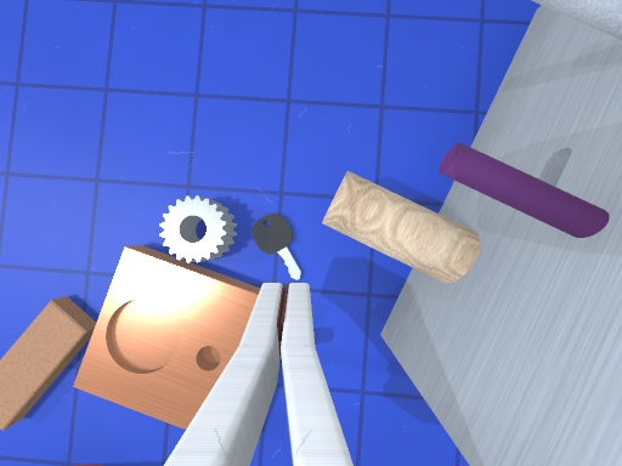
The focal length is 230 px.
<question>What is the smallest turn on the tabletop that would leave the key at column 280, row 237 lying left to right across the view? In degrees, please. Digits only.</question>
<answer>60</answer>
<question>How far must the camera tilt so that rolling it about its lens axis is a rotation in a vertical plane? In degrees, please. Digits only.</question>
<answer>88</answer>
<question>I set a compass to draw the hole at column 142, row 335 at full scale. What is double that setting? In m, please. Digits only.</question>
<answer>0.041</answer>
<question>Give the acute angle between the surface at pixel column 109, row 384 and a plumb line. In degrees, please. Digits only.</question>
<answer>90</answer>
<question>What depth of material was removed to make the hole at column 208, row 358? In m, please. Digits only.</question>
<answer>0.008</answer>
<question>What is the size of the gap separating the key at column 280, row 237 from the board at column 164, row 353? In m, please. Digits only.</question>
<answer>0.012</answer>
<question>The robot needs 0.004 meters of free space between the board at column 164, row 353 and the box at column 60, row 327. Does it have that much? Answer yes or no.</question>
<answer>Yes</answer>
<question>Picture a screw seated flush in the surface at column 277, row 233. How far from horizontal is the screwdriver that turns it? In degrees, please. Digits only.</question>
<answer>90</answer>
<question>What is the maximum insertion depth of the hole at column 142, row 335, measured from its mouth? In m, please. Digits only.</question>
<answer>0.004</answer>
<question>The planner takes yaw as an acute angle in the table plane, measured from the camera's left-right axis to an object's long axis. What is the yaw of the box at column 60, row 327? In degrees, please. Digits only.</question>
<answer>50</answer>
